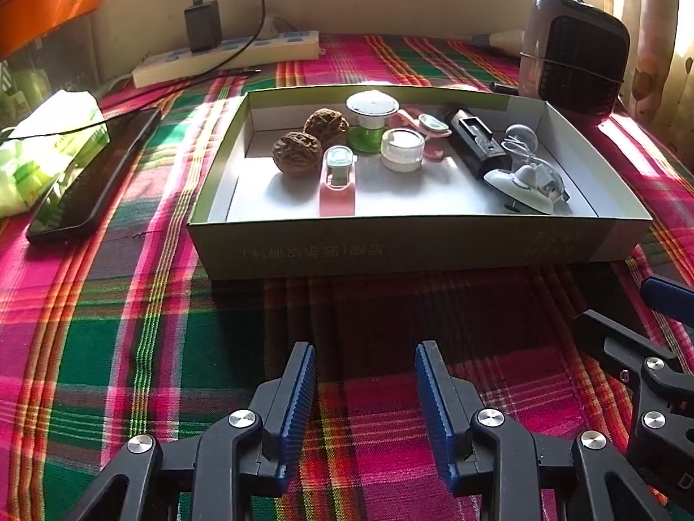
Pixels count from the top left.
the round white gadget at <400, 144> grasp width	0.026 m
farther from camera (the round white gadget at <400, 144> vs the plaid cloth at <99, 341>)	the round white gadget
